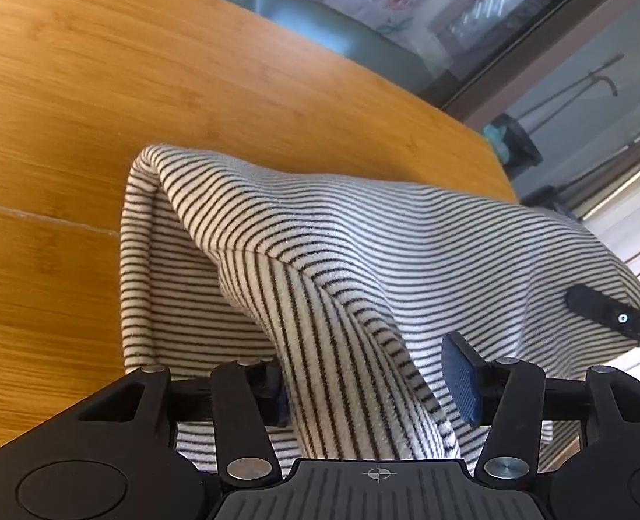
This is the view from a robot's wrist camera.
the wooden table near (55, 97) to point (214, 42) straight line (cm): 14.3
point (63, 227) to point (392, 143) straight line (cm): 28.1
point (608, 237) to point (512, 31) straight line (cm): 91.9
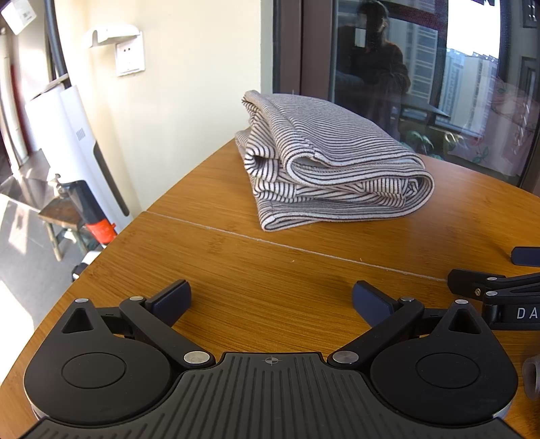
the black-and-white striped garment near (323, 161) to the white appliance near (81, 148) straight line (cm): 56.7
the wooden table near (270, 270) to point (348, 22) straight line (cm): 61.7
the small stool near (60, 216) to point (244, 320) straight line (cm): 88.0
